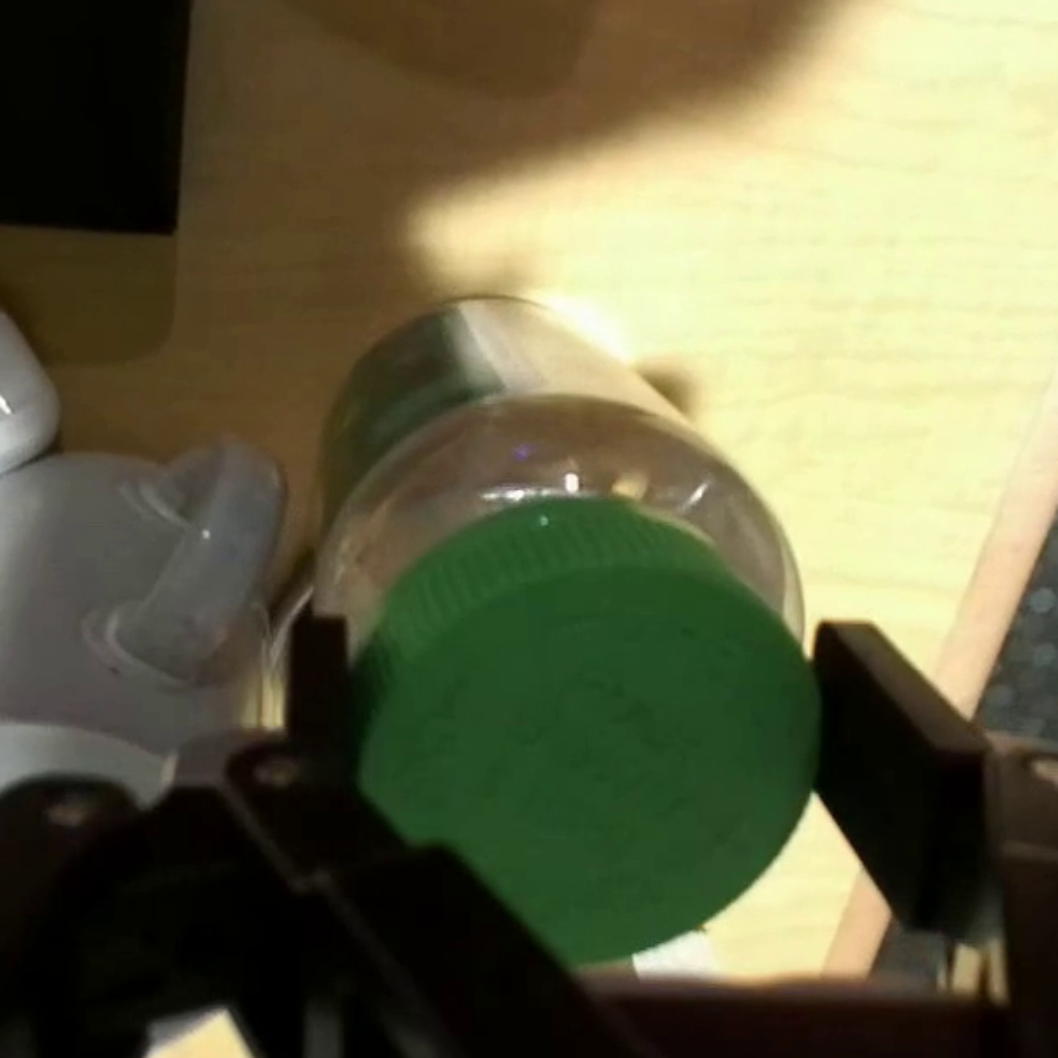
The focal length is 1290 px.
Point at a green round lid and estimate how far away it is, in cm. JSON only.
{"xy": [584, 681], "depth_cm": 14.9}
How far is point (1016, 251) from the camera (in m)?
0.314
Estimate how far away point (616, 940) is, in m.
0.160
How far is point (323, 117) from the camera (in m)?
0.290
